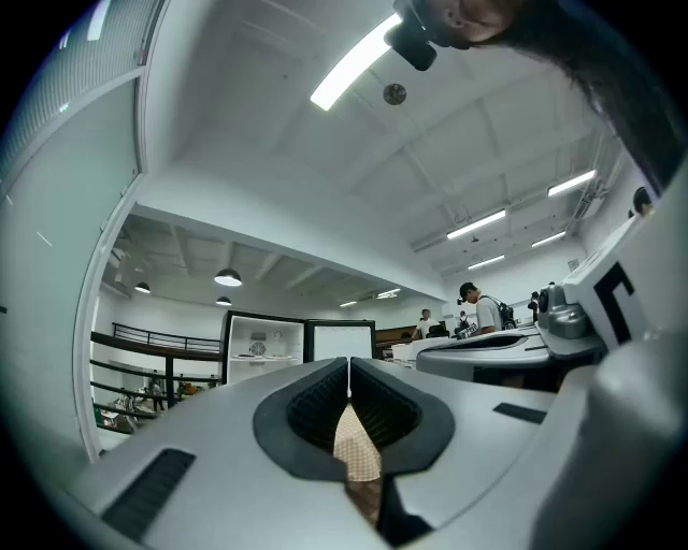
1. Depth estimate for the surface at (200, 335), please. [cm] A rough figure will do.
Approx. 363 centimetres.
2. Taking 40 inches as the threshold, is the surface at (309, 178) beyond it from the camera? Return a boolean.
True
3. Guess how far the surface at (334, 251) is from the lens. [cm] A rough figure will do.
Approx. 235 centimetres.
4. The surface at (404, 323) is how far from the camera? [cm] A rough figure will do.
Approx. 531 centimetres.
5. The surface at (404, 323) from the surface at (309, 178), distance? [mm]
Approx. 5094 millimetres.
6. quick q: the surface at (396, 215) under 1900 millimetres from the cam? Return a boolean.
False
